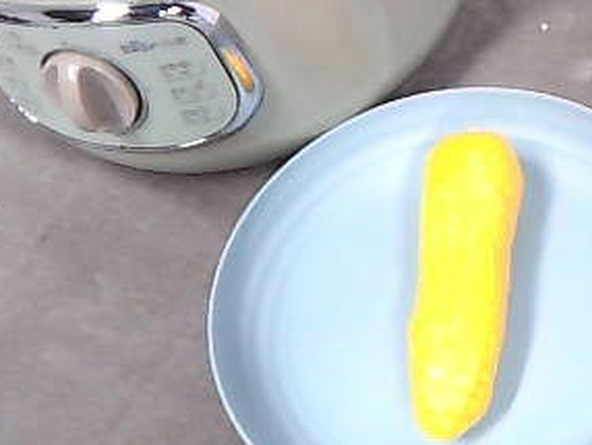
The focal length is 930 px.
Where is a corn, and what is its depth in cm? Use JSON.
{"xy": [464, 280], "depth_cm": 35.6}
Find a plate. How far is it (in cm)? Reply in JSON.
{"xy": [292, 303], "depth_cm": 40.5}
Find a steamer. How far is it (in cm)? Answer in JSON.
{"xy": [292, 15], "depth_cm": 36.1}
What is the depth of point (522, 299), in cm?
38.2
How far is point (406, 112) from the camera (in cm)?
41.6
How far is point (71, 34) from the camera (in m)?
0.354
